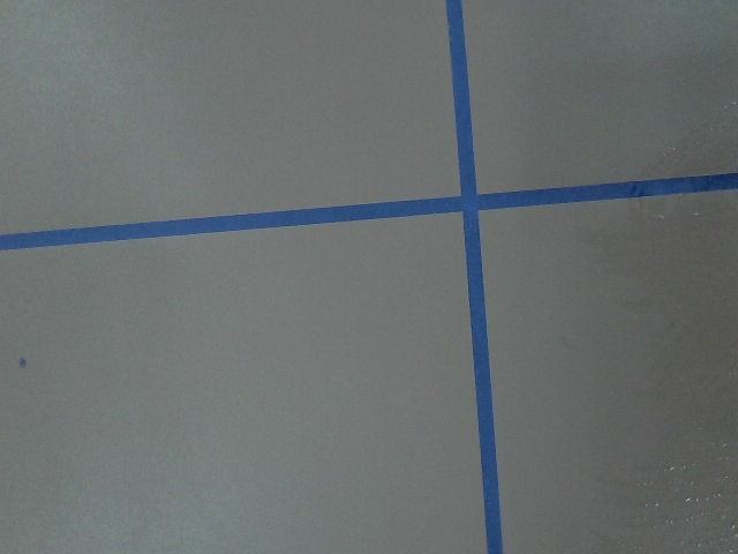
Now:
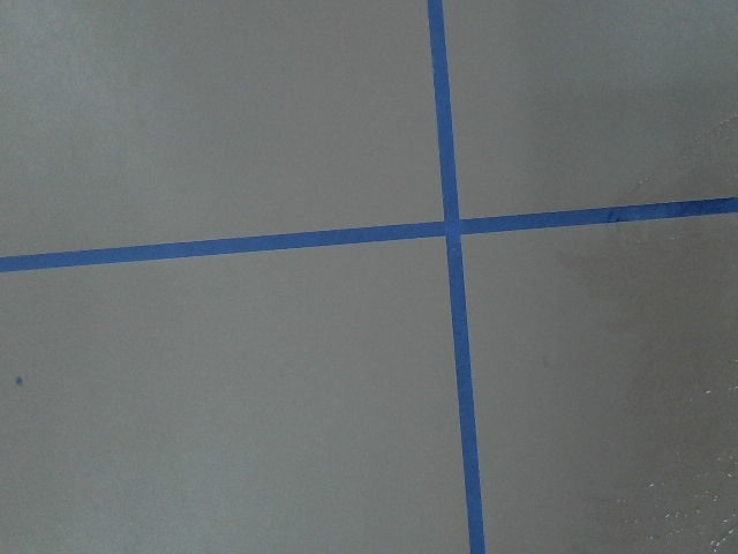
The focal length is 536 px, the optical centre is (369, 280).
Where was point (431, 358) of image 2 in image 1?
[447, 338]
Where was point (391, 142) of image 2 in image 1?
[406, 114]
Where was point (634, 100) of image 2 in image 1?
[659, 71]
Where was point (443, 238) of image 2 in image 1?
[460, 213]
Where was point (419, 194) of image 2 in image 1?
[435, 168]
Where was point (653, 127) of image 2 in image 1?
[678, 98]
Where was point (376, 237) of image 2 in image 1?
[390, 213]
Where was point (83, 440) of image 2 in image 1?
[89, 423]
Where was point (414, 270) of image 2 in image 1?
[430, 247]
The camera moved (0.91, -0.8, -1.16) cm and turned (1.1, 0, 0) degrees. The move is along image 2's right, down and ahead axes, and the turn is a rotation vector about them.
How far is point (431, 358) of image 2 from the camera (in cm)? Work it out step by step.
Same point in image 1: (447, 338)
Lens distortion: small
With the camera's turn undone = (447, 338) rotated by (-1.1, 0, 0) degrees = (447, 348)
Parallax in x = 447 - 431 = 16 px
Pixels from centre = 447 - 369 = 78 px
Depth = (focal length * move right - pixels from centre * move ahead) / parallax = (536 * 0.91 - 78 * (-1.16)) / 16 = (487.76 - (-90.48)) / 16 = 578.24 / 16 = 36.1 cm
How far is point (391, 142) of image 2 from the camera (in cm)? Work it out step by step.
Same point in image 1: (406, 114)
Lens distortion: small
With the camera's turn undone = (406, 114) rotated by (-1.1, 0, 0) degrees = (406, 125)
Parallax in y = 125 - 142 = -17 px
Pixels from centre = 125 - 280 = -155 px
Depth = (focal length * move down - pixels from centre * move ahead) / parallax = (536 * (-0.8) - (-155) * (-1.16)) / (-17) = (-428.8 - 179.8) / (-17) = -608.6 / (-17) = 35.8 cm
